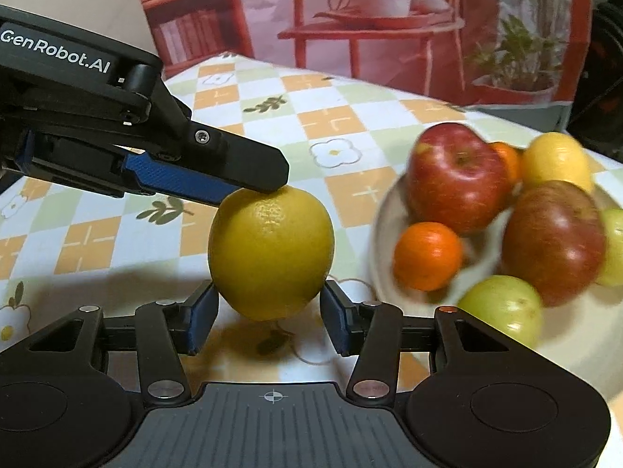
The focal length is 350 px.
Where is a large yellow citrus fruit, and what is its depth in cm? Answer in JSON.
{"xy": [271, 248], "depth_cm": 11.8}
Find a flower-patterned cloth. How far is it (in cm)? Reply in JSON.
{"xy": [60, 250], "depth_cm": 25.2}
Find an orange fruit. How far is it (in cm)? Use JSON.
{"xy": [429, 252], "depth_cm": 15.6}
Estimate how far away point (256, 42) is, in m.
0.713
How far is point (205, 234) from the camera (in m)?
0.239
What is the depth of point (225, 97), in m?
0.404
